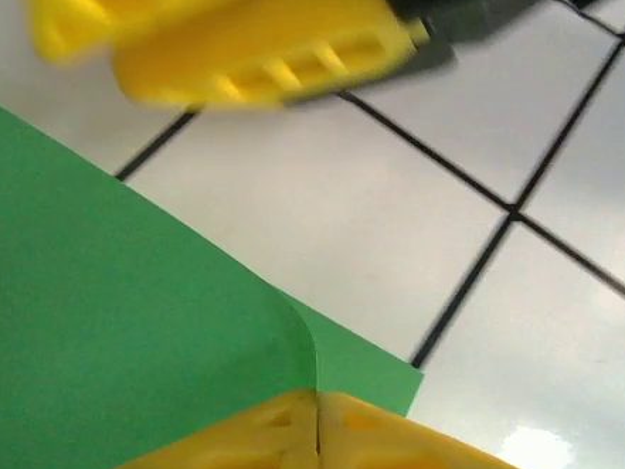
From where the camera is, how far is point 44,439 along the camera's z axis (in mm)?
133

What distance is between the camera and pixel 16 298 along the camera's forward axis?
145mm

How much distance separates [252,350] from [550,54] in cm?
15.9

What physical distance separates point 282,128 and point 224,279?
0.180 feet

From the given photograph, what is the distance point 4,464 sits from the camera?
13.0 centimetres

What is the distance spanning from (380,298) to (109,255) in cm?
7.7

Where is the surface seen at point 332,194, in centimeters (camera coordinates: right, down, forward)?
(0.6, -1.2, 17.3)

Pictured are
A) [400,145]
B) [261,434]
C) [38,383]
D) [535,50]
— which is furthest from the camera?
[535,50]

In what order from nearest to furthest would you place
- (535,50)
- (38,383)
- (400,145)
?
(38,383) → (400,145) → (535,50)

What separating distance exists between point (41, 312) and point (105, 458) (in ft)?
0.13

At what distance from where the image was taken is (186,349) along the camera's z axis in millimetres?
146

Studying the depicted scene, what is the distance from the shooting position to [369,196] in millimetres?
175

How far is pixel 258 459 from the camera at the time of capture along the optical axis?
7.2 cm

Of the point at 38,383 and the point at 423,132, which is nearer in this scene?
the point at 38,383

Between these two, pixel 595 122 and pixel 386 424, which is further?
pixel 595 122

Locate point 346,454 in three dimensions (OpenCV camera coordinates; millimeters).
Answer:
(4, 28, 71)

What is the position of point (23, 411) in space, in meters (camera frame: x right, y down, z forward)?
(-0.070, 0.043, 0.135)

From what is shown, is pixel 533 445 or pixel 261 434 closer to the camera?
pixel 261 434

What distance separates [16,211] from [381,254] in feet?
0.34

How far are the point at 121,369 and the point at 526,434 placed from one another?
109 millimetres

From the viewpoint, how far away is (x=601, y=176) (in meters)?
0.19

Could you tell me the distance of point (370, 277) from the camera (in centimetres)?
16.5

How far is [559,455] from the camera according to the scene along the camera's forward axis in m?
0.15
